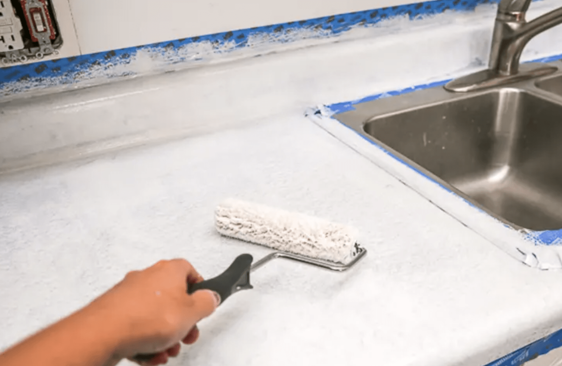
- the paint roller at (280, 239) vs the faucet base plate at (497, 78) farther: The faucet base plate.
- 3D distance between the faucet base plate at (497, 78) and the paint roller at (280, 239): 0.674 m.
